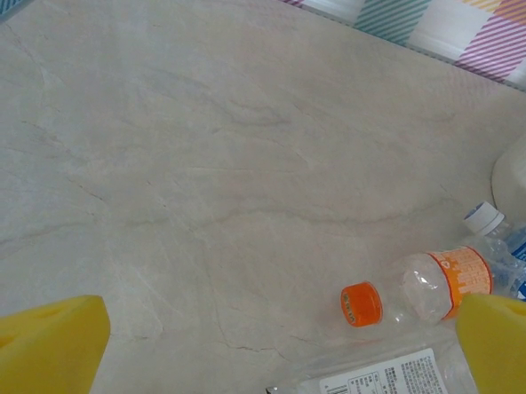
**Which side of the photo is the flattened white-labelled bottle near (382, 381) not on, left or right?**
Left.

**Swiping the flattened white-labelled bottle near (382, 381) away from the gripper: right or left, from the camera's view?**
Right.

